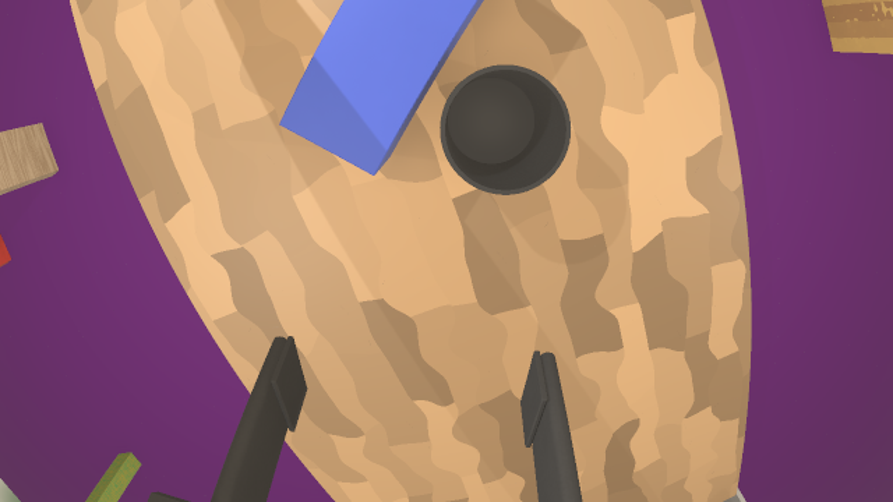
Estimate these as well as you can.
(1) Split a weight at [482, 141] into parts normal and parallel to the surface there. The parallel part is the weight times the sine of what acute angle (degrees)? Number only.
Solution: 0
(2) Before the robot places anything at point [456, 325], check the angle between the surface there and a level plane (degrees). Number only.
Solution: 0
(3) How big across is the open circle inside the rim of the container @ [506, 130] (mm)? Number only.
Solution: 91
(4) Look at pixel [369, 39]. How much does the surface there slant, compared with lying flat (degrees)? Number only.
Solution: 0
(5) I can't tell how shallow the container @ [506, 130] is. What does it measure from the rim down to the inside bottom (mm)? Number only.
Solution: 109
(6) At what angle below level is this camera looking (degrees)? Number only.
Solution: 69
